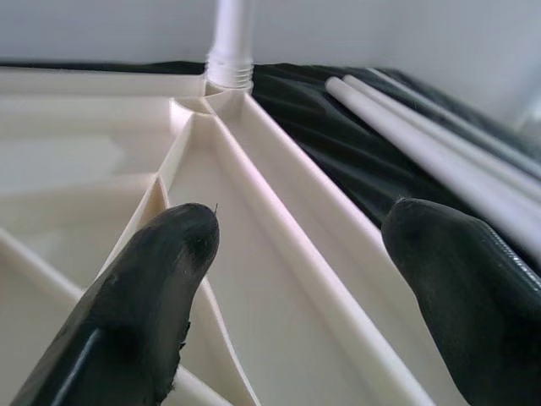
The depth of the surface at (311, 80) is 53.3 cm.
In this image, the depth of the surface at (429, 325) is roughly 7.9 cm.
Between the surface at (188, 117) and the surface at (454, 276), the distance is 28.6 cm.
